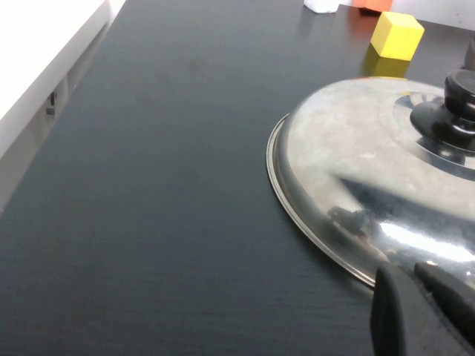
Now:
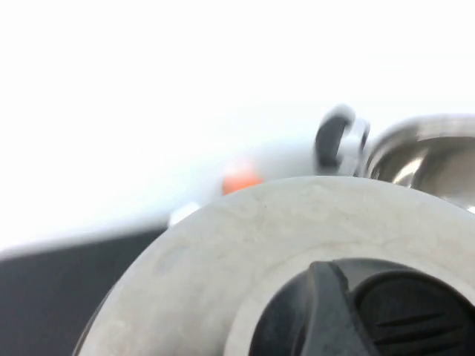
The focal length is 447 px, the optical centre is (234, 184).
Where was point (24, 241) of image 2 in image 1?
out of view
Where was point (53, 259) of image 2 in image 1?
out of view
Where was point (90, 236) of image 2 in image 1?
out of view
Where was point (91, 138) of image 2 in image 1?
out of view
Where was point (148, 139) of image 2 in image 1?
out of view
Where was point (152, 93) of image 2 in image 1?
out of view
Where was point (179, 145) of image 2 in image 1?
out of view
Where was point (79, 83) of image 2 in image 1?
out of view
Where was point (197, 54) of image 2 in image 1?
out of view
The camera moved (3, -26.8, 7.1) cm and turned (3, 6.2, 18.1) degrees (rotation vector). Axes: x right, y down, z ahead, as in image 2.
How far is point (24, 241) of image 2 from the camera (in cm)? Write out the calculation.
Match in image 1: out of view, so can't triangulate
Estimated depth ≈ 52.2 cm
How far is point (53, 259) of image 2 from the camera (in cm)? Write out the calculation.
Match in image 1: out of view, so can't triangulate
Estimated depth ≈ 50.1 cm
